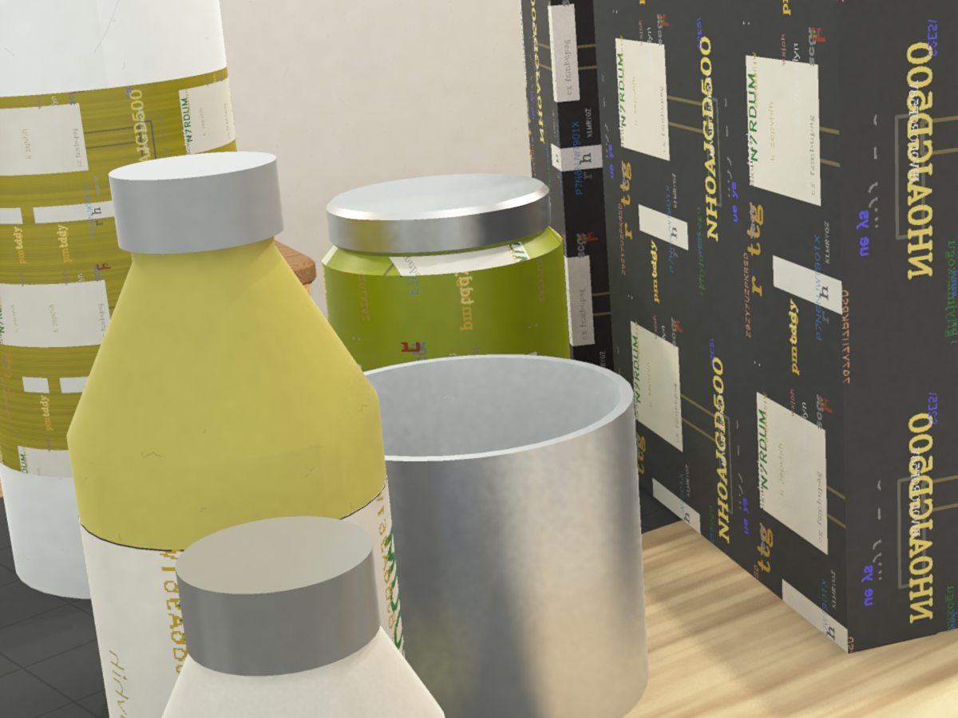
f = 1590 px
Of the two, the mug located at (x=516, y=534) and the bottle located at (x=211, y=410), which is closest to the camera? bottle
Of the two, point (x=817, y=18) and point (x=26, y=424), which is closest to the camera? point (x=817, y=18)
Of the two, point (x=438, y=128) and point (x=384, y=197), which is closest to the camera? point (x=384, y=197)
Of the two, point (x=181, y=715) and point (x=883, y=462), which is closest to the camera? point (x=181, y=715)
